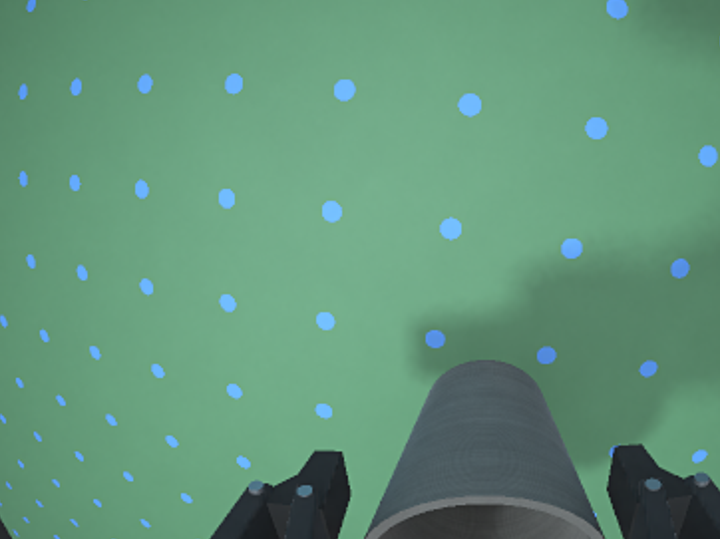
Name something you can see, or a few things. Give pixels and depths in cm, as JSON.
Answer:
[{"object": "cup", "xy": [484, 460], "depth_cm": 12.5}]

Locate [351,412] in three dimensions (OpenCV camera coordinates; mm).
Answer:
(-6, 68, 224)

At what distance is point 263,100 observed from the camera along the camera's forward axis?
0.187 m

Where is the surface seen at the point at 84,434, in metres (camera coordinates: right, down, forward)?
(-0.197, 0.108, 0.288)

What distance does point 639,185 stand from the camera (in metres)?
0.160

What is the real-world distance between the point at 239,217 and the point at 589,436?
0.618 feet

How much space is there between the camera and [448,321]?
0.197 m

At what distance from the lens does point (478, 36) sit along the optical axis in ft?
0.524

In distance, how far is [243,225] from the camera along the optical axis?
8.12 inches

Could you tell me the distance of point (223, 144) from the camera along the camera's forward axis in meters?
0.197

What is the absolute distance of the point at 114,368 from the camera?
25.6 centimetres

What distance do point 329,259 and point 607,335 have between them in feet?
0.400

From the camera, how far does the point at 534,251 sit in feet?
0.588
